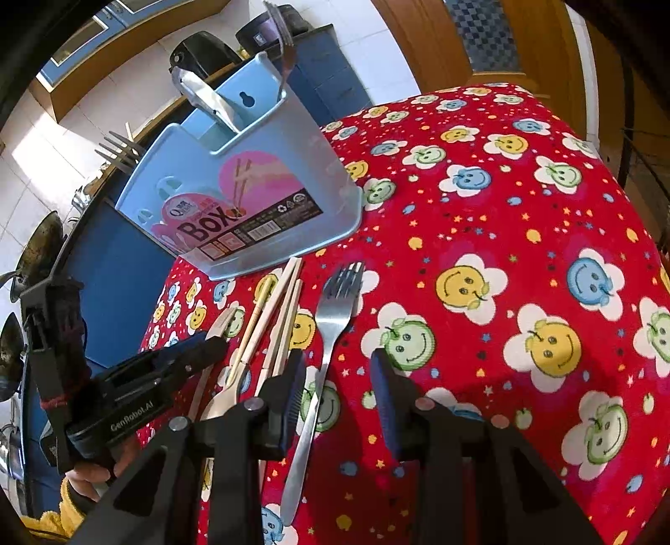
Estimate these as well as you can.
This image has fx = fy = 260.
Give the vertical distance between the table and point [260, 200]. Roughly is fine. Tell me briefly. Its height is 0.06 metres.
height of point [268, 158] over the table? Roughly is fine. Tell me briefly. Its height is 0.08 metres.
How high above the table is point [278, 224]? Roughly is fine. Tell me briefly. It's 0.03 metres up.
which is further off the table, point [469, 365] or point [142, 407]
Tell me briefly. It's point [142, 407].
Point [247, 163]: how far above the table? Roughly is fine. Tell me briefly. Its height is 0.09 metres.
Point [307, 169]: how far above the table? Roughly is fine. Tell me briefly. Its height is 0.06 metres.
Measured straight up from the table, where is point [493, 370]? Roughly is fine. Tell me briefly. Its height is 0.00 metres.
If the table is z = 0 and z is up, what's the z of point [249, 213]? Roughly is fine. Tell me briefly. It's 0.05 metres up.
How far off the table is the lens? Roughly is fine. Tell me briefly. The camera is at 0.12 metres.
